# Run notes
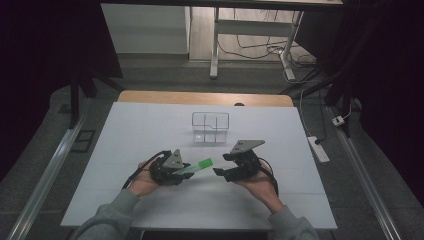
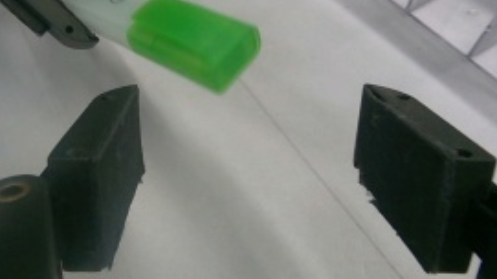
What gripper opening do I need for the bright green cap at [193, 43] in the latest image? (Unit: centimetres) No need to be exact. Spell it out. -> Two centimetres
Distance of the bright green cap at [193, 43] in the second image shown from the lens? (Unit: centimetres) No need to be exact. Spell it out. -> Twelve centimetres
